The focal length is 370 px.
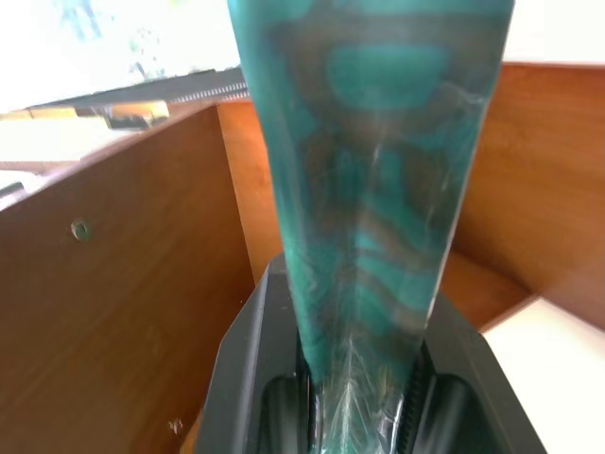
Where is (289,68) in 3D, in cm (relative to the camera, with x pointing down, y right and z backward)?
(-1.9, -0.2, -4.4)

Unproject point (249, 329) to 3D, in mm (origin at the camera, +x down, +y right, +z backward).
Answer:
(18, -10, -66)

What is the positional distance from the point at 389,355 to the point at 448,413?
14 millimetres

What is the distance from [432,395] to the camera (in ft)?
0.197

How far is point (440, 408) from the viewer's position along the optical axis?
61mm

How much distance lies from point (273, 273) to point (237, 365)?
2.1cm

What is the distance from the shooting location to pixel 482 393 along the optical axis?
0.190ft

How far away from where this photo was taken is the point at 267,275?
0.076 m

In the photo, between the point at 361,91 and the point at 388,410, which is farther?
the point at 388,410

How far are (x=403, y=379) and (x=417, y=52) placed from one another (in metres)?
0.050

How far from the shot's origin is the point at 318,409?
2.58 inches

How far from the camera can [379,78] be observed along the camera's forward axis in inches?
1.71

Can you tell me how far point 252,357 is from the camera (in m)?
0.061

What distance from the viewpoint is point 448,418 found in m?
0.061

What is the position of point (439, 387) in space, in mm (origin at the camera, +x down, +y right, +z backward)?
(26, 22, -60)

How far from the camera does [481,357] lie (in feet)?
0.207

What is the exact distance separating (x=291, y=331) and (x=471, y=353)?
0.031m
